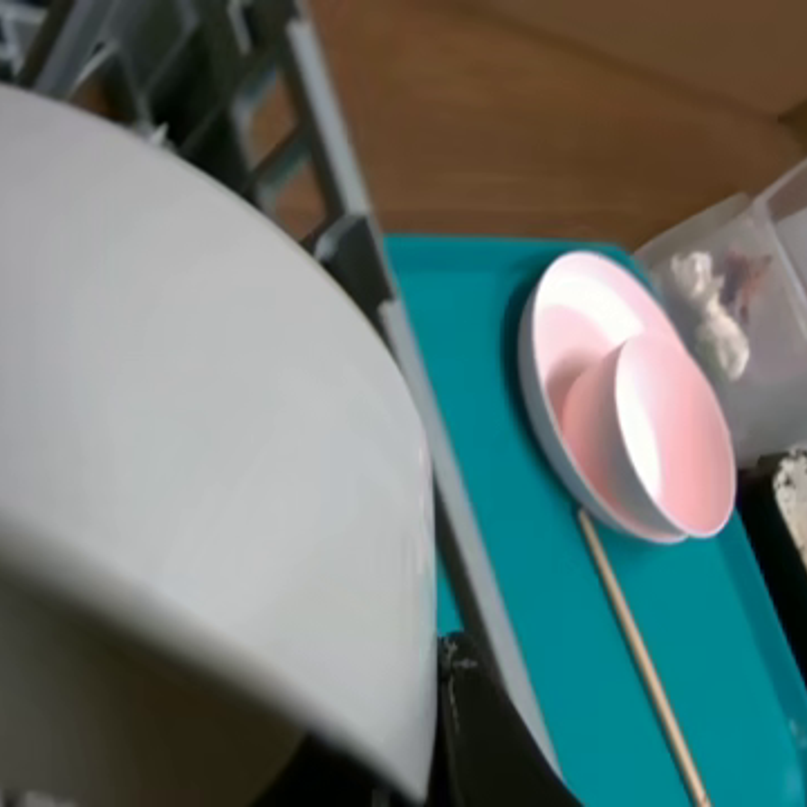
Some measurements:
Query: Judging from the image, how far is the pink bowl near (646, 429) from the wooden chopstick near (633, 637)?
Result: 122 mm
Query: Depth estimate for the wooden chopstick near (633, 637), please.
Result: 394 mm
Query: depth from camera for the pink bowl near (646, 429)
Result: 438 mm
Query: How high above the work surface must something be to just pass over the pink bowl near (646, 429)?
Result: 57 mm
